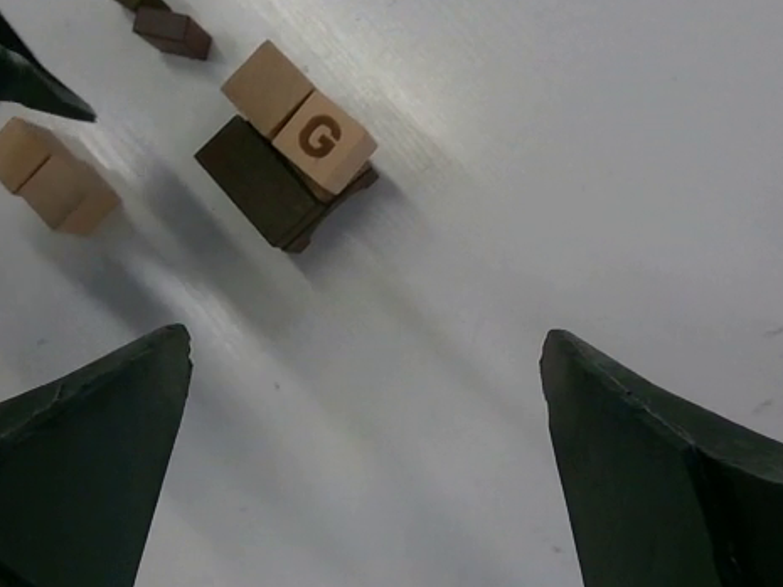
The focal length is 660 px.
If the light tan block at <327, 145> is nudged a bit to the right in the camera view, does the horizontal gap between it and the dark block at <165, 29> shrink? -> No
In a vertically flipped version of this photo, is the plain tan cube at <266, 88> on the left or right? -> Left
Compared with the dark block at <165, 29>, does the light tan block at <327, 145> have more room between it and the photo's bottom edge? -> No
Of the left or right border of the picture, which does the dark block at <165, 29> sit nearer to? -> Left
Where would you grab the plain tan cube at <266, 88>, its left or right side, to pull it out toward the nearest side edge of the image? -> Left
